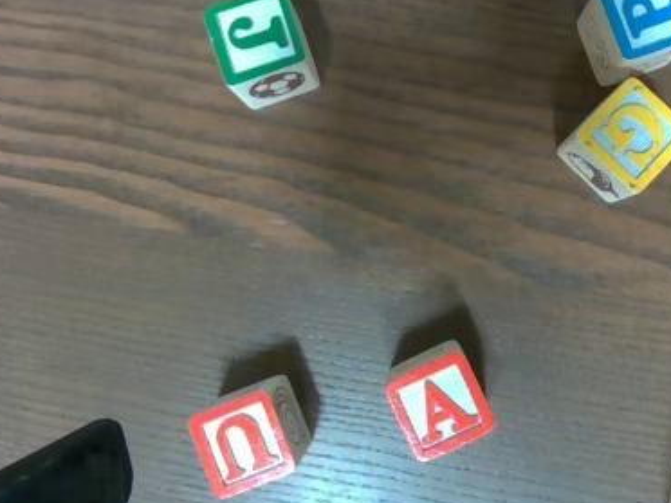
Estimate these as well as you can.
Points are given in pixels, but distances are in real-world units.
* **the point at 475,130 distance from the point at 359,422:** 0.124 m
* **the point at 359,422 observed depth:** 0.231 m
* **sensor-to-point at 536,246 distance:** 0.222 m
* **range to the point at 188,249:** 0.243 m
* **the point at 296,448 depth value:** 0.211 m
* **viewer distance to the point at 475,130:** 0.227 m
